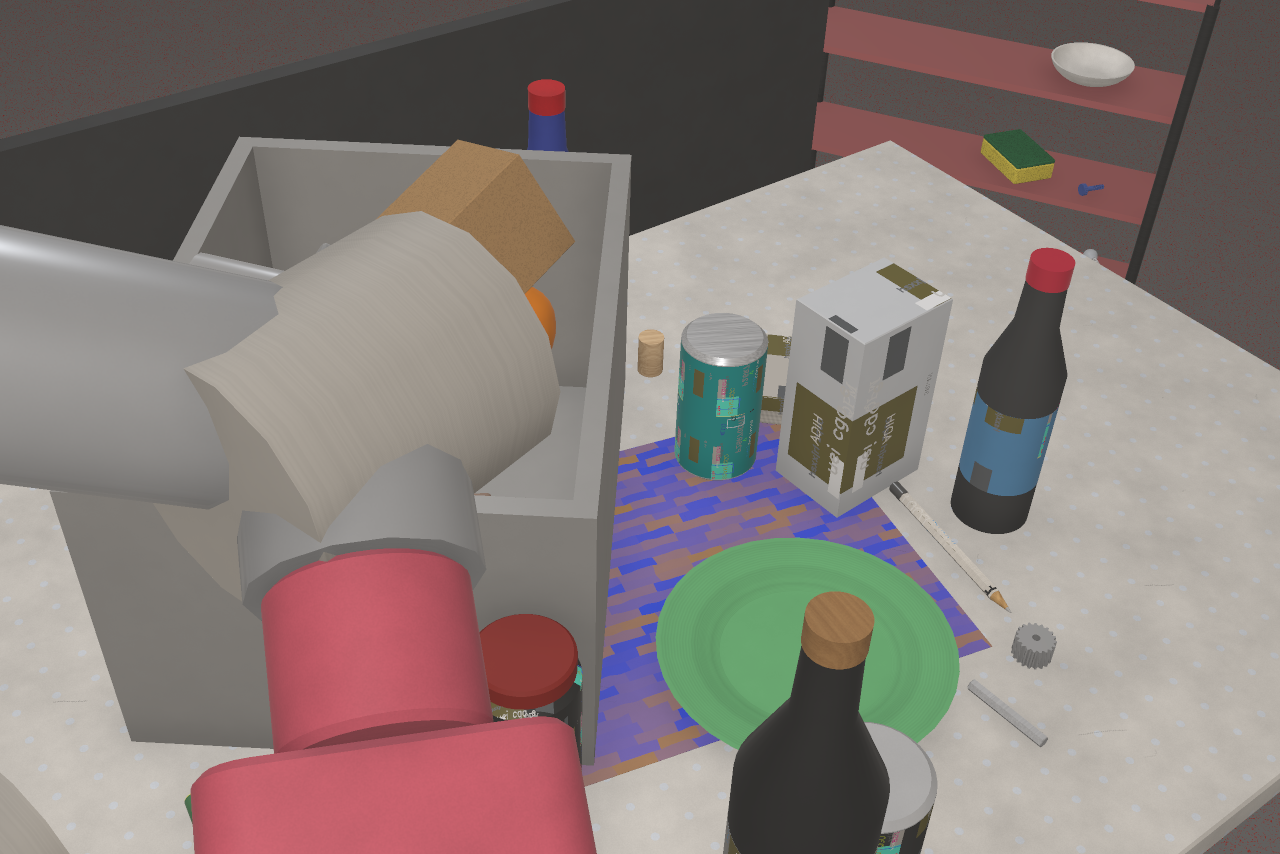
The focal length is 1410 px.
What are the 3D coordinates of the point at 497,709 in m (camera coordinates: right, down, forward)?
(-0.079, 0.156, 0.780)

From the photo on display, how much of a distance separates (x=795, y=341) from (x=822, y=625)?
1.528 feet

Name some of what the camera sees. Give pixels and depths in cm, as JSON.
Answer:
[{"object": "can", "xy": [720, 395], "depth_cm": 106.1}, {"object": "box", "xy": [860, 384], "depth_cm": 100.9}]

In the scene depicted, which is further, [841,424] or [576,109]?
[576,109]

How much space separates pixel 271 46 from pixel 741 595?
317.8cm

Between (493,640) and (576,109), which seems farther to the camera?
(576,109)

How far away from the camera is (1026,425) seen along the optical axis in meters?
1.015

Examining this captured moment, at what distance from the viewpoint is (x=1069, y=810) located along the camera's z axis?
89.4 centimetres

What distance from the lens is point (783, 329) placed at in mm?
1282

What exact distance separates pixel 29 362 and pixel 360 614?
127mm

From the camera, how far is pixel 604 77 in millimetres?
1440

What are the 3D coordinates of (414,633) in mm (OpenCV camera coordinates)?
(-72, 66, 453)

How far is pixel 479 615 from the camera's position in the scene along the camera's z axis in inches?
32.37

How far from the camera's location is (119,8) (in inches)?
155.23

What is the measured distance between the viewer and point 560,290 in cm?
114.0

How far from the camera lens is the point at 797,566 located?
103.7 centimetres

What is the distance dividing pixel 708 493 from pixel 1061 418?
12.59 inches

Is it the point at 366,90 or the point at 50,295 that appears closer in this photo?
the point at 50,295
